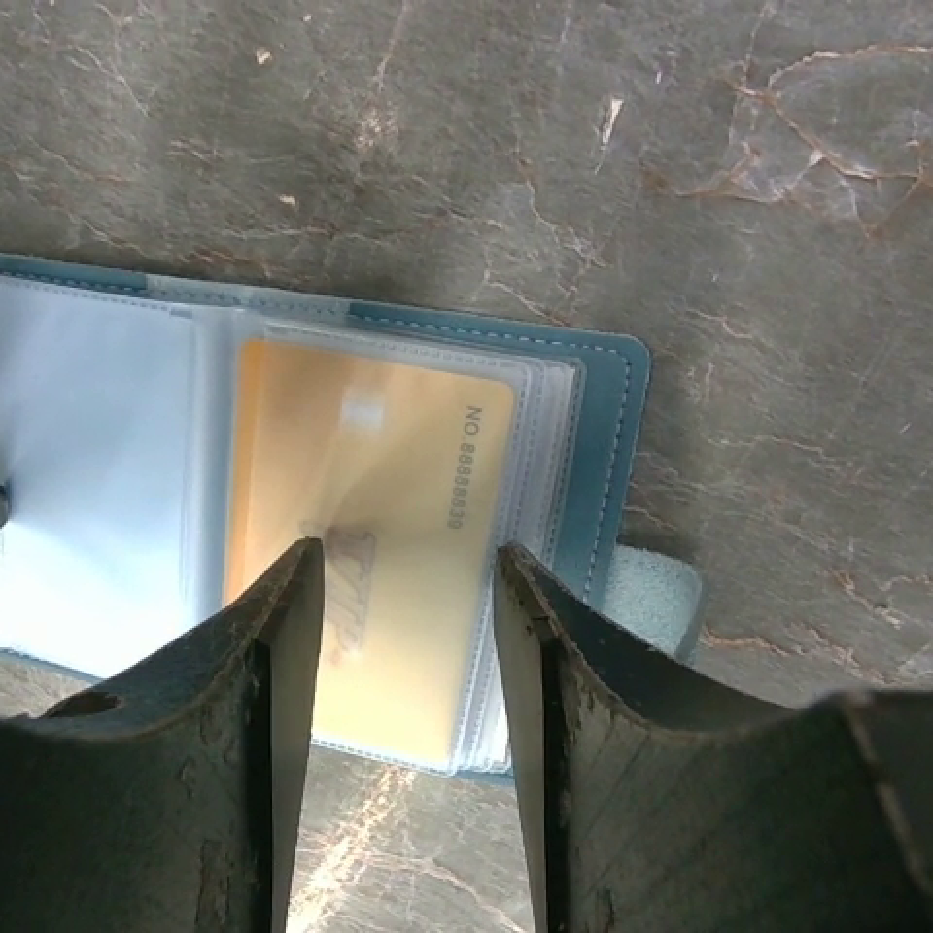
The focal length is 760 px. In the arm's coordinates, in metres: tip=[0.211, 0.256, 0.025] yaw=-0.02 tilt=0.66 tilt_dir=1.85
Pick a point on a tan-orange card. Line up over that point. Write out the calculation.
Tan-orange card: at (366, 455)
Going straight down, the gripper lands at: (413, 546)
Gap right in the picture ~ -0.008 m
Gap up in the picture ~ 0.019 m
Picture right, in the arm's axes = (cos(yaw), sin(yaw)) = (cos(-0.02), sin(-0.02)) = (1.000, -0.020)
Picture up, in the arm's axes = (-sin(yaw), cos(yaw)) = (0.020, 1.000)
Move = gap right * picture right + gap up * picture up = -0.008 * (1.000, -0.020) + 0.019 * (0.020, 1.000) = (-0.008, 0.019) m
Target = tip + move = (0.211, 0.256) + (-0.008, 0.019) = (0.203, 0.275) m
Length of the move = sqrt((-0.008)**2 + 0.019**2) = 0.021 m
Lined up before moving (within 0.02 m)? 0.021 >= 0.02, so no
